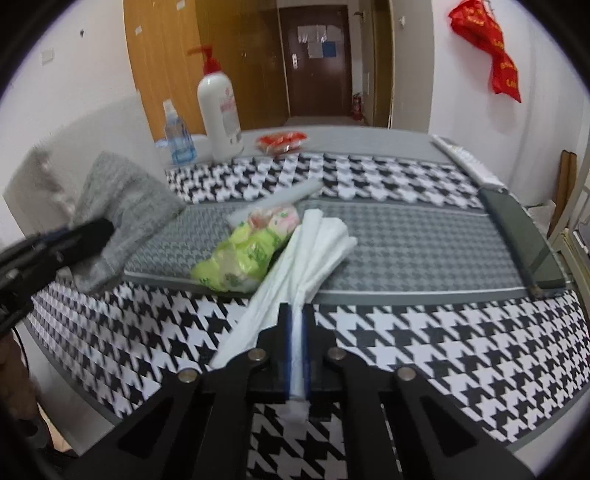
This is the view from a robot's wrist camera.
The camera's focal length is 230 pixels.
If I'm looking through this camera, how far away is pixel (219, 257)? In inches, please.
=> 5.7 in
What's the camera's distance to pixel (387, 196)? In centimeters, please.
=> 22.6 cm
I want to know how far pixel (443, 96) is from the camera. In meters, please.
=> 0.788 m
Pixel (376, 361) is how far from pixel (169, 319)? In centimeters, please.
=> 14.6 cm
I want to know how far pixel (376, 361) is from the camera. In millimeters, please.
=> 115 mm
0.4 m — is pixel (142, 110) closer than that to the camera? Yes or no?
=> yes
